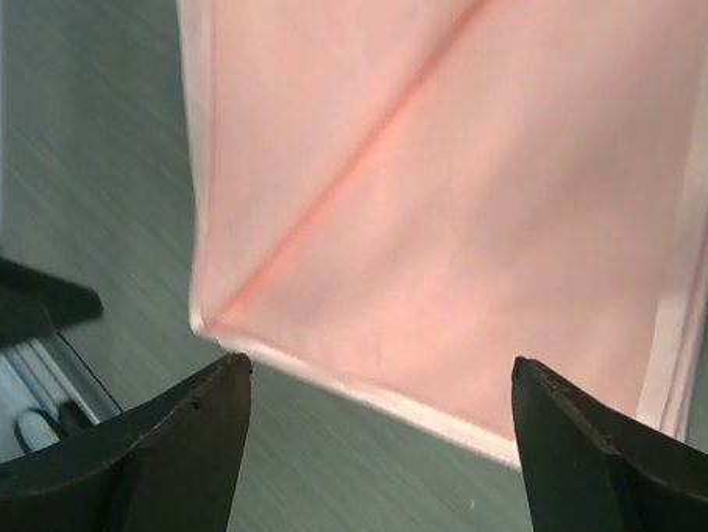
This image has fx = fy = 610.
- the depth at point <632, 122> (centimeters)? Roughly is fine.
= 17
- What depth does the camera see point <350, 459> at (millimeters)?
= 290
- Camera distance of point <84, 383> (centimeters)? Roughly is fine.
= 48
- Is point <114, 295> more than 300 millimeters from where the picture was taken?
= yes
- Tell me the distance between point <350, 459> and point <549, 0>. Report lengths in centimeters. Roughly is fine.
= 21
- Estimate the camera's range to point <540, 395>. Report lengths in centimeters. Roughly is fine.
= 12
